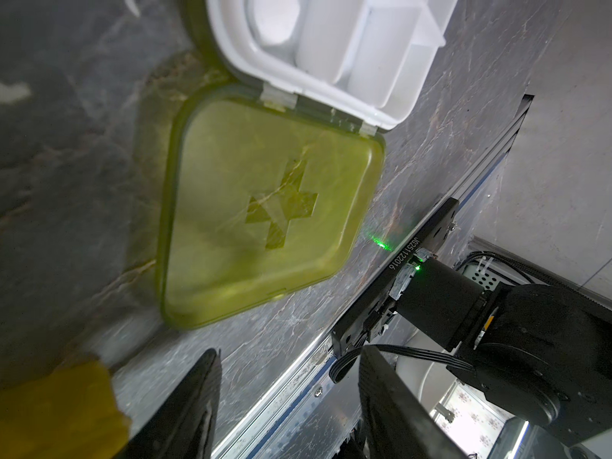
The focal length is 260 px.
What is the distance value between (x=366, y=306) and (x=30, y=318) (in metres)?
0.204

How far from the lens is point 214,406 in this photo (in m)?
0.091

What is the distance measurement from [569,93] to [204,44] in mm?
474

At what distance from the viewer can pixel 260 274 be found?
4.32 inches

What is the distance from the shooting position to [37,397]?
0.062m

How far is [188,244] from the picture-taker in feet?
0.257

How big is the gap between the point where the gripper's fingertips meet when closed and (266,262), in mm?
38

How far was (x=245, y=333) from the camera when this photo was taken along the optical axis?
12.7cm

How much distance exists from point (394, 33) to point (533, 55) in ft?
1.032

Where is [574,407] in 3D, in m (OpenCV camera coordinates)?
(0.159, 0.100, 0.168)

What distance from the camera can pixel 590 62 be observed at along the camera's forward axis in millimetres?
317

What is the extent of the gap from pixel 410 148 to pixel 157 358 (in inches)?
6.66

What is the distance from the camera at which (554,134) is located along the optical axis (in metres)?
0.378

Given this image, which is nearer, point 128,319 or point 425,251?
point 128,319

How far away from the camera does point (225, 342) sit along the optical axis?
4.66 inches

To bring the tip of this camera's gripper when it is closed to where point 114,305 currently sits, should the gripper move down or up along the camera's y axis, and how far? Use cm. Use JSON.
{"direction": "up", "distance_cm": 2.6}

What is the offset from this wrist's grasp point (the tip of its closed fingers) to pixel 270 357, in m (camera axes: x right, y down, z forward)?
(-0.016, 0.026, 0.061)

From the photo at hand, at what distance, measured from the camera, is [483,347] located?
7.81 inches

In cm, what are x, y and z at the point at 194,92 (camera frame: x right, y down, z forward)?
(-2.8, -3.2, 6.1)

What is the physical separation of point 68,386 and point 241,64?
0.090m

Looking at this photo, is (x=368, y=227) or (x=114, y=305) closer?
(x=114, y=305)

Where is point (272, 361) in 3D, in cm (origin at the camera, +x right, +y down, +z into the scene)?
(-2.1, 7.7, 16.3)

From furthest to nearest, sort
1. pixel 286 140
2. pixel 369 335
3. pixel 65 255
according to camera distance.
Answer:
pixel 369 335 > pixel 286 140 > pixel 65 255

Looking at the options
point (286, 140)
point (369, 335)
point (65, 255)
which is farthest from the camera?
point (369, 335)

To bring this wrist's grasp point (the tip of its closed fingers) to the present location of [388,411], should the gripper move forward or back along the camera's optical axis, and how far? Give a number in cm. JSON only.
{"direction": "back", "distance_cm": 2.3}

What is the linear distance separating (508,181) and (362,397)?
1.646 feet
